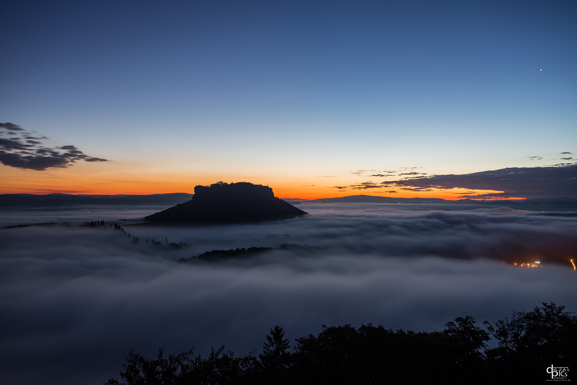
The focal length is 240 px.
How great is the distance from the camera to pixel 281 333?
59.7m

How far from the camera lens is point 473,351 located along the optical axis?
32.5 metres

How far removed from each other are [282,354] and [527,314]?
3773 cm

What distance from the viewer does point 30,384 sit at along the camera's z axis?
76812 mm

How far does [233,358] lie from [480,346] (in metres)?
32.9

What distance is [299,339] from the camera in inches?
1661

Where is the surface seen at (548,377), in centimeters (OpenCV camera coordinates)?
(2666, 1894, 2475)

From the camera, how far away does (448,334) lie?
3625 centimetres

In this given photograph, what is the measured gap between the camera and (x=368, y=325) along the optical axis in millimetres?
41281

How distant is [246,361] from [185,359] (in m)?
7.84

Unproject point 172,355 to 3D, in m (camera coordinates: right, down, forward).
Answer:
(-13.32, 18.78, 27.80)

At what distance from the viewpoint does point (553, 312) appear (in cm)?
3019

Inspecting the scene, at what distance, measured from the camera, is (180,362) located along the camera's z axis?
28.8 m

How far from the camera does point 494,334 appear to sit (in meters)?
30.7

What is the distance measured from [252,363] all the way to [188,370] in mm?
8889

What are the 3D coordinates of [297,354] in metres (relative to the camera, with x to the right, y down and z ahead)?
(1.34, 24.66, 36.66)
